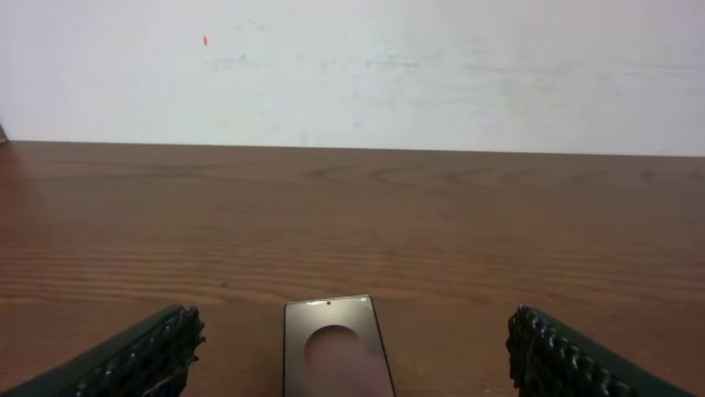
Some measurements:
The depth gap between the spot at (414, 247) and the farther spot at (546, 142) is 25.3 centimeters.
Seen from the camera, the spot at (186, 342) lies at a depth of 9.3 centimeters.
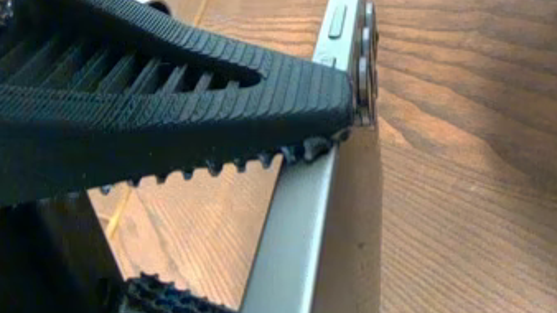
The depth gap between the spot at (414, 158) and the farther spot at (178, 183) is 36.7 centimeters.
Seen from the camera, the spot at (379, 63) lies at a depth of 35.5 centimeters.
